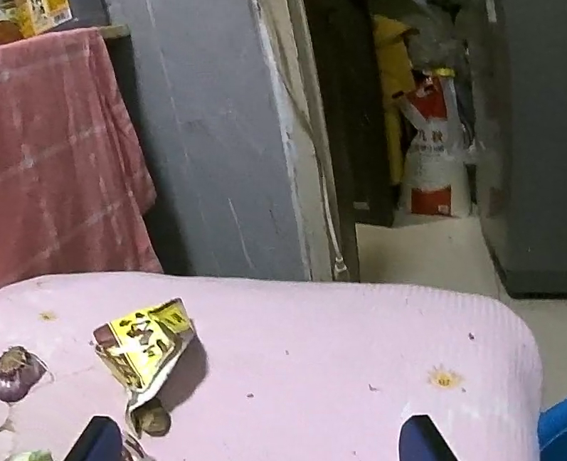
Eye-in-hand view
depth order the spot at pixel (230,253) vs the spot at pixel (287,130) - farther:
the spot at pixel (230,253)
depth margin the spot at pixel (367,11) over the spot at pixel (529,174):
0.419m
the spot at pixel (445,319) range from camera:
0.217m
